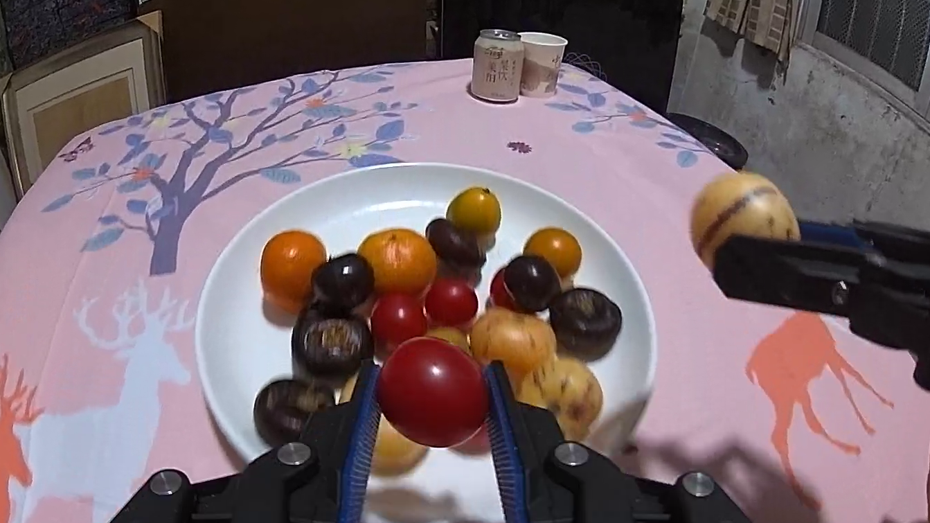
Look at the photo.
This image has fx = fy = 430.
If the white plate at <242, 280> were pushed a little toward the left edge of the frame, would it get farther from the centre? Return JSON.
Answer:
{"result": "yes"}
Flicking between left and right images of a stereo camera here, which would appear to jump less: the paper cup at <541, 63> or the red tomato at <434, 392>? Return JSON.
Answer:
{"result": "the paper cup"}
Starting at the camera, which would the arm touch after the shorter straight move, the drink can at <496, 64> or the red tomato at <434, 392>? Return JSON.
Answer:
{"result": "the red tomato"}
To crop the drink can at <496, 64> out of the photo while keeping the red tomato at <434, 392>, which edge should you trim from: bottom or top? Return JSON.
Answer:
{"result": "top"}
